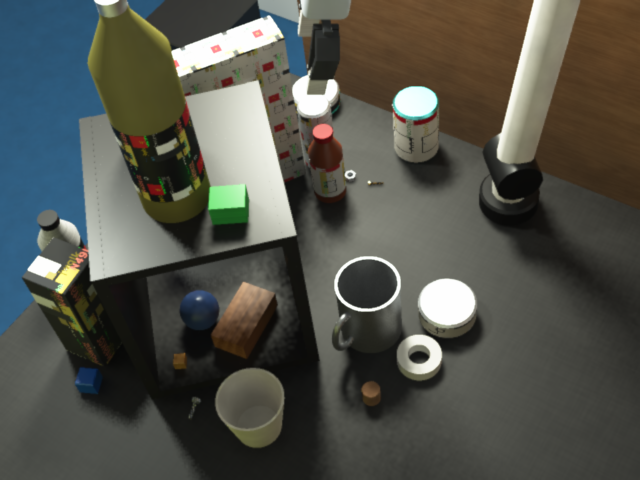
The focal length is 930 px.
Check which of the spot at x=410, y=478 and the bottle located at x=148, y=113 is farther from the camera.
spot at x=410, y=478
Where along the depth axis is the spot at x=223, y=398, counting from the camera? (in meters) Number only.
1.26
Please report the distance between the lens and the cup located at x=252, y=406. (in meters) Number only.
1.31
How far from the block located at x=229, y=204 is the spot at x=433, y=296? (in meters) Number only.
0.39
